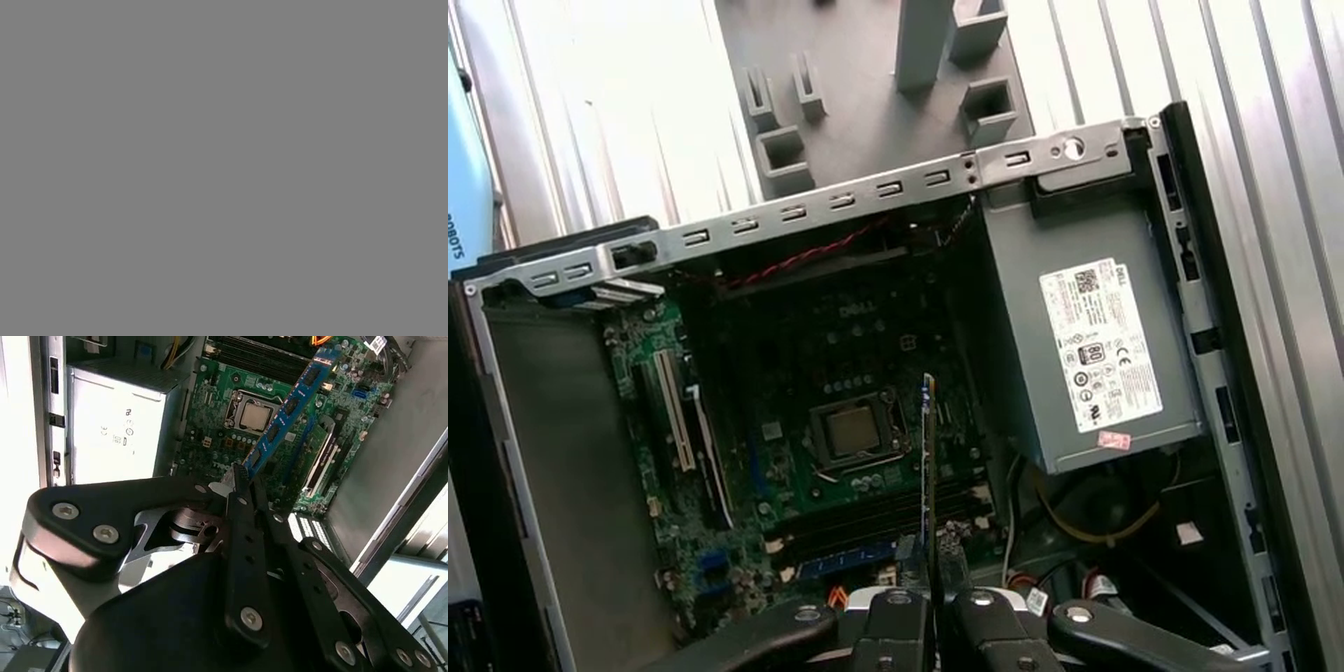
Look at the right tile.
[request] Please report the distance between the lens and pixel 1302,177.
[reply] around 43.0 centimetres
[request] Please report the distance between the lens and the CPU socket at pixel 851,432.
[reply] around 39.7 centimetres
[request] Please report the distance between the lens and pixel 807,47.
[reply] around 41.0 centimetres
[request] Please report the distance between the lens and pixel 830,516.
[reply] around 39.7 centimetres
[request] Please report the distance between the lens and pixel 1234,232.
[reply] around 42.8 centimetres
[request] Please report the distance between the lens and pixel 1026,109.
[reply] around 42.1 centimetres
